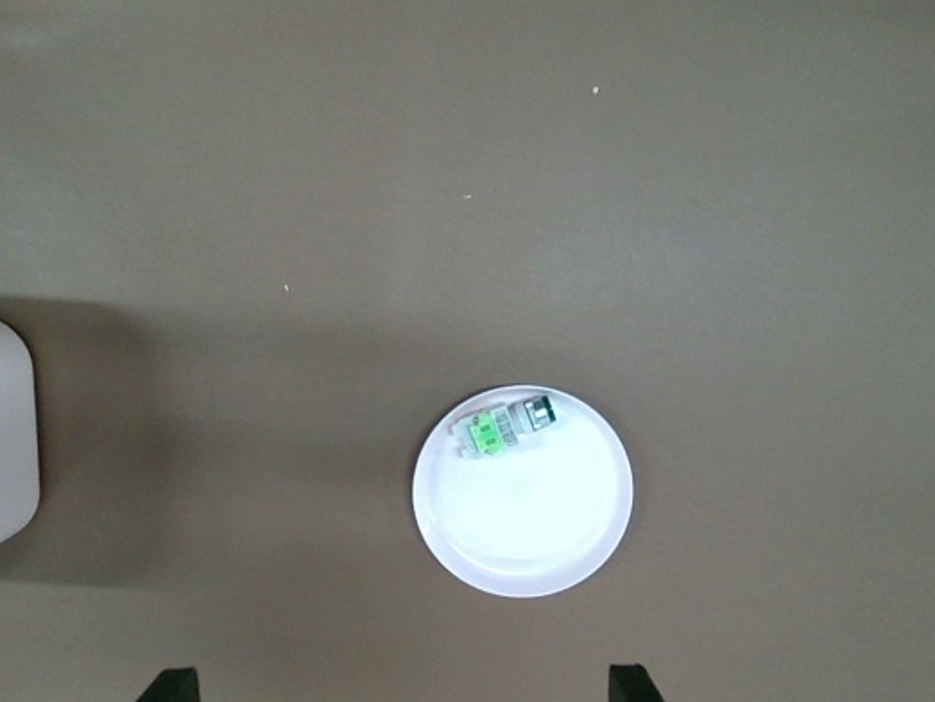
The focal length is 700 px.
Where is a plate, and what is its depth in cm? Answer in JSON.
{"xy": [523, 522], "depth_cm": 60.5}
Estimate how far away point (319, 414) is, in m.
0.600
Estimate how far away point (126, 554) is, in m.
0.631
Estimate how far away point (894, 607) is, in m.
0.607
